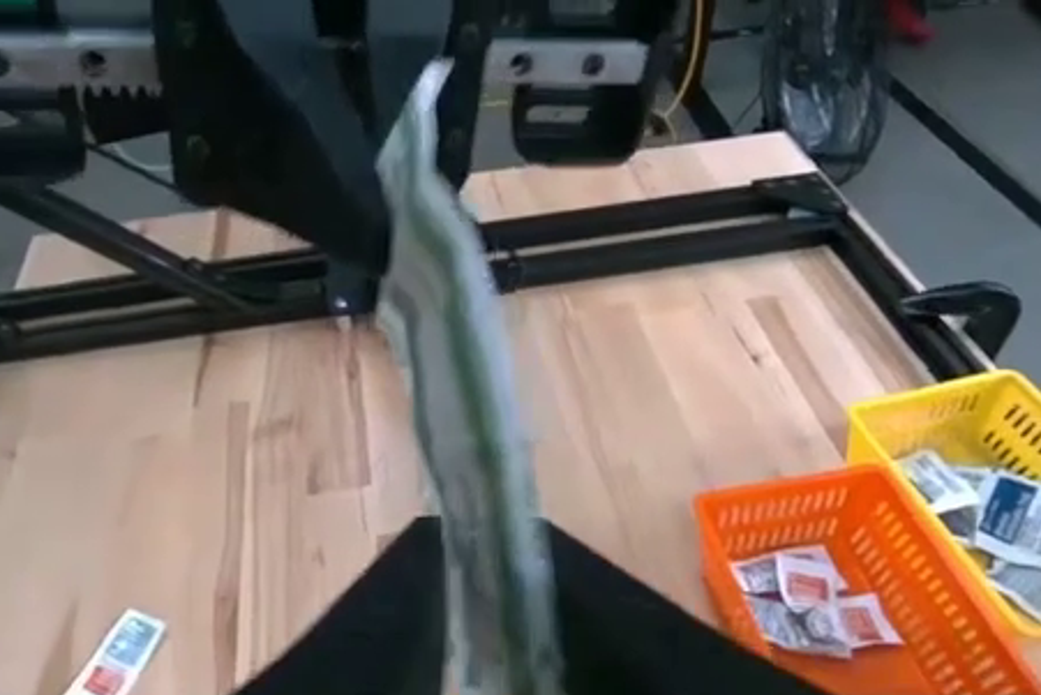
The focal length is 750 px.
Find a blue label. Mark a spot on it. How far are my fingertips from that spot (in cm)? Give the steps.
Where the fingertips would meet: pixel (488, 540), depth ≈ 10.9 cm
Blue label: pixel (1012, 497), depth ≈ 43.1 cm
Ahead = object depth − fingertip depth = 43.1 − 10.9 = 32.2 cm
Right of the fingertips ≈ 33.8 cm
Down from the fingertips ≈ 3.1 cm
Total distance = √(ahead² + right² + down²) = √(32.2² + 33.8² + 3.1²) = 46.8 cm
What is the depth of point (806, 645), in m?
0.402
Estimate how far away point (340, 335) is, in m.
0.615
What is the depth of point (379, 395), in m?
0.566
